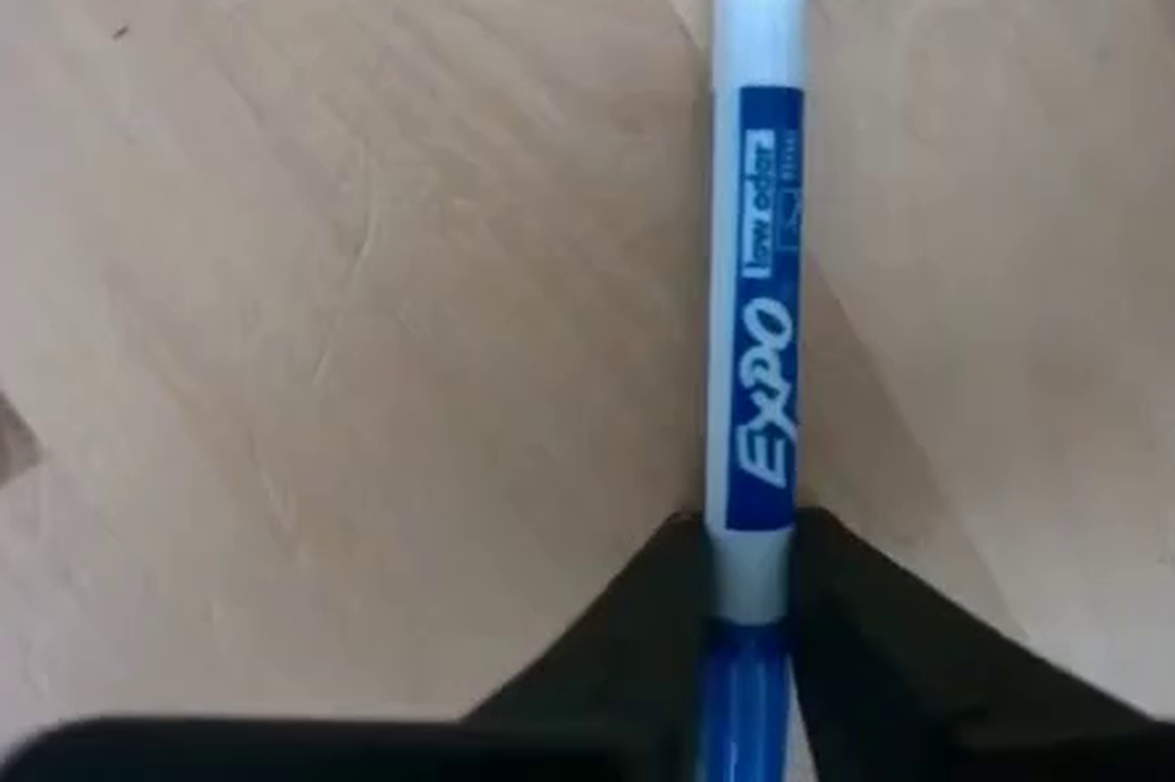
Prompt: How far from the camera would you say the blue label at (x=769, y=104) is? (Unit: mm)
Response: 84 mm

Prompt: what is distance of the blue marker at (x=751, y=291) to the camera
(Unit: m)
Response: 0.088 m

